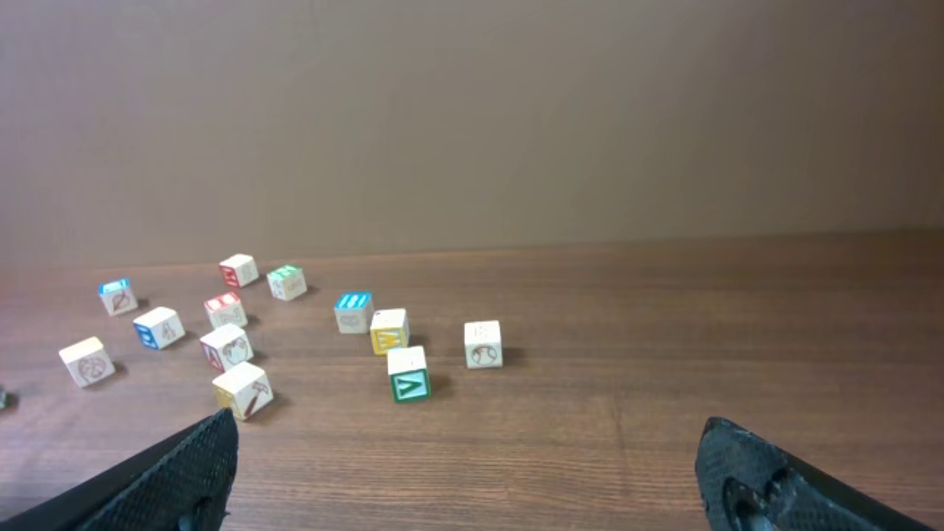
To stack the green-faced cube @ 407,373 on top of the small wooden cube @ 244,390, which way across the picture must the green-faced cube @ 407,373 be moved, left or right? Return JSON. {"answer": "left"}
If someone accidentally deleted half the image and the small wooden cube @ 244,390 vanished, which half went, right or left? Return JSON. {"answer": "left"}
